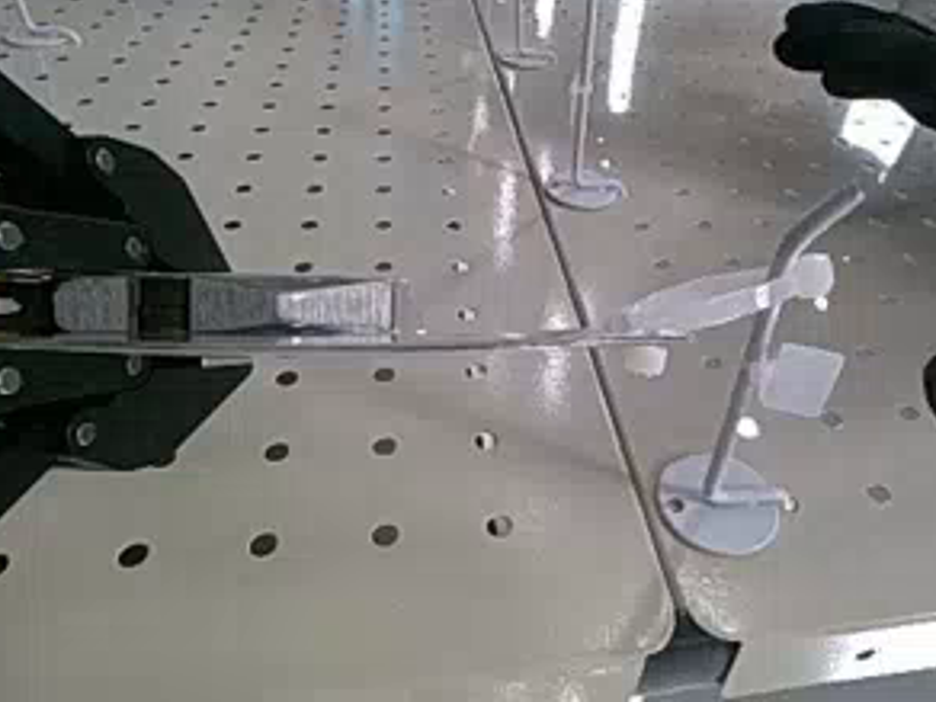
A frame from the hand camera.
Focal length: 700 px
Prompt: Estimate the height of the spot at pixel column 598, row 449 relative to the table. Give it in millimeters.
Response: 0

